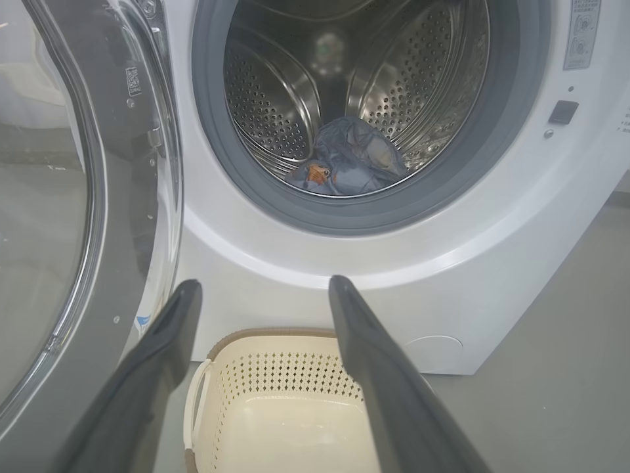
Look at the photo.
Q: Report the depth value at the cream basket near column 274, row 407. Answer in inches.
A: 19.7in.
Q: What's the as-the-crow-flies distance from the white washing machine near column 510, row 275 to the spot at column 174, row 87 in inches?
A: 17.6in.
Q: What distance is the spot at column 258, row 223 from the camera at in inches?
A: 15.4in.
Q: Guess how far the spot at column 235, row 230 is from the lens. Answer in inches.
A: 15.4in.
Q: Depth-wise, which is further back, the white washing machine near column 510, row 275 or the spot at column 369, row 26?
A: The spot at column 369, row 26.
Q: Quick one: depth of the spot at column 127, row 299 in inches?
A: 10.7in.
